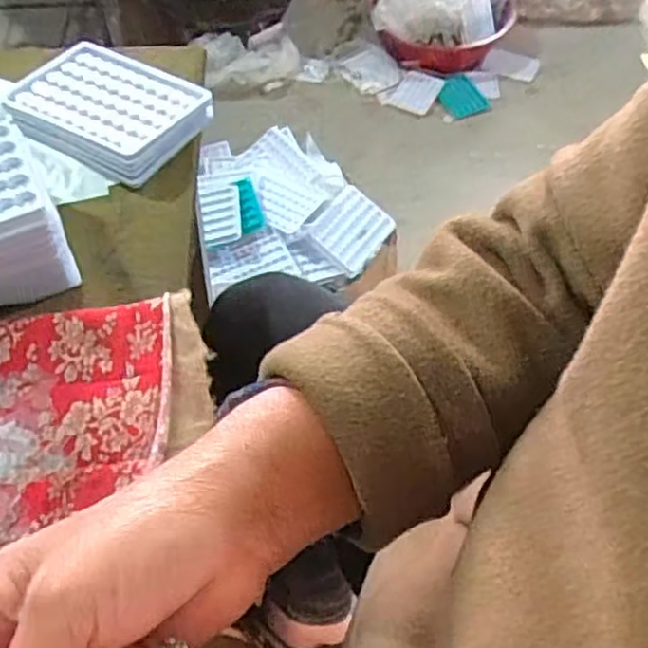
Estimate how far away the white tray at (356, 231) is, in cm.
100.8
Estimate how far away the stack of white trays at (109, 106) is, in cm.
51.9
